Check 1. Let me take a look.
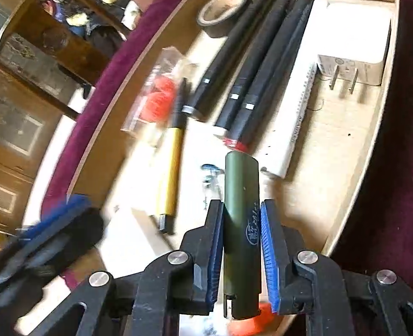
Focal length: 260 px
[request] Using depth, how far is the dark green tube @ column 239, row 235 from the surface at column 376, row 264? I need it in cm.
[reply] 7.0 cm.
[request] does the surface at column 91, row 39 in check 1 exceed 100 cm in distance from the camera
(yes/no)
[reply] Yes.
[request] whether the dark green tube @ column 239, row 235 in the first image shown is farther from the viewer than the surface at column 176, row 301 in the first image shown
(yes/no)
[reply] Yes.
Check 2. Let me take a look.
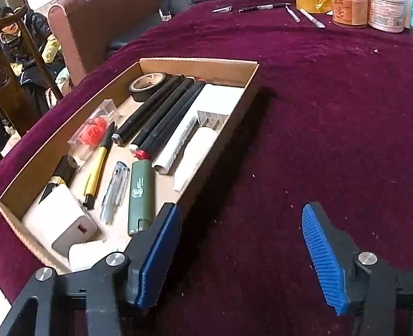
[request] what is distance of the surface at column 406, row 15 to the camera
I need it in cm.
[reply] 33.9 cm.
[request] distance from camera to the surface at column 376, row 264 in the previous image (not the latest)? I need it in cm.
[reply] 10.0 cm.
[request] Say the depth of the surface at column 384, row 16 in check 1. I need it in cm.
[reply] 10.9 cm.
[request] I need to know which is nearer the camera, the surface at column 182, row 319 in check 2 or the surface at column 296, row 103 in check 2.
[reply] The surface at column 182, row 319 in check 2.
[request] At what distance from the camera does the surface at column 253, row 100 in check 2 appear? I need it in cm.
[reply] 30.0 cm.
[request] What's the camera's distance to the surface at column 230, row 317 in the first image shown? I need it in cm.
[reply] 9.7 cm.
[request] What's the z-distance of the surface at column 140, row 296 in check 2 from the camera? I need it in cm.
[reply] 7.0 cm.
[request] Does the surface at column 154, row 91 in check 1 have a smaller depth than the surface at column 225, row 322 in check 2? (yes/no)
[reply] No.
